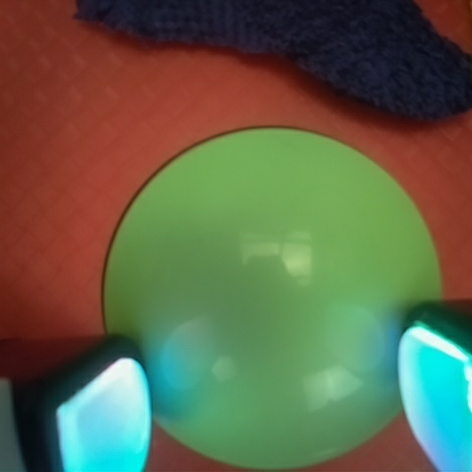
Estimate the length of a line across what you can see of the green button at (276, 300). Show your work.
Physical span ≈ 6.1 cm
Endpoints: (113, 242), (396, 343)
Span in pixels = √((396 - 113)² + (343 - 242)²) = 300 px
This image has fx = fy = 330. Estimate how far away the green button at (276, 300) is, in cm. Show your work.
Distance = focal length × physical span / span in pixels = 330 × 6.1 / 300 = 6.7 cm
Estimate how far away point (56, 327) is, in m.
0.094
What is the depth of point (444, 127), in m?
0.105
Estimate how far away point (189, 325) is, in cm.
6.4
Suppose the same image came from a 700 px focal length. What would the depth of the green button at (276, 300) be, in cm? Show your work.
Distance = focal length × physical span / span in pixels = 700 × 6.1 / 300 = 14.2 cm
